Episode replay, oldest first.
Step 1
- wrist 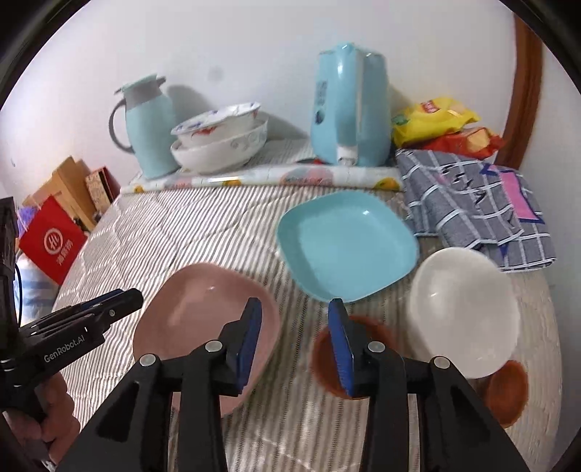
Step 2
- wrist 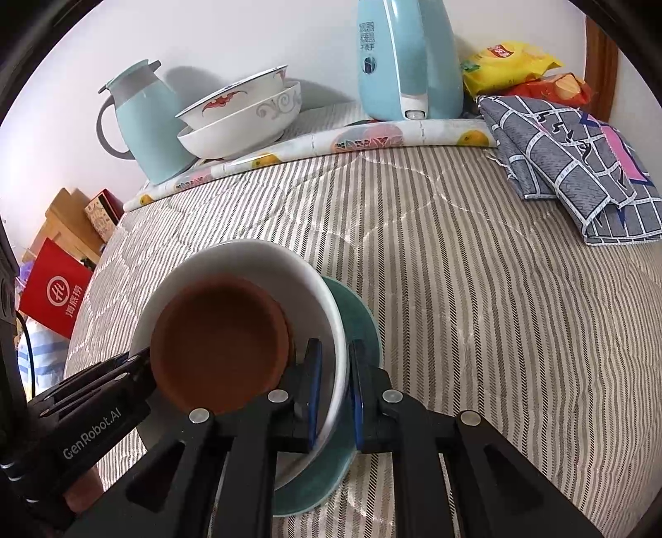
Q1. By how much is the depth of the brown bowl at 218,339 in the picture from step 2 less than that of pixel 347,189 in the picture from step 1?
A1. 213mm

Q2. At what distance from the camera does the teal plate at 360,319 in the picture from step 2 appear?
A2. Approximately 123mm

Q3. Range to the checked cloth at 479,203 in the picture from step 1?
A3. Approximately 228mm

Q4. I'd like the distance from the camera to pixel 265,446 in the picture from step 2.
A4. Approximately 55mm

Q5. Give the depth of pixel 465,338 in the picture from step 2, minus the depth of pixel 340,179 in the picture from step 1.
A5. -168mm

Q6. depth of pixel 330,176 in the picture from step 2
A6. Approximately 250mm

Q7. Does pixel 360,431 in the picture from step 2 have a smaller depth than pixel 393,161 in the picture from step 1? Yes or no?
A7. Yes

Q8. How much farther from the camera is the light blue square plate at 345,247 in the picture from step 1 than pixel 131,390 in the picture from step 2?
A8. 186mm

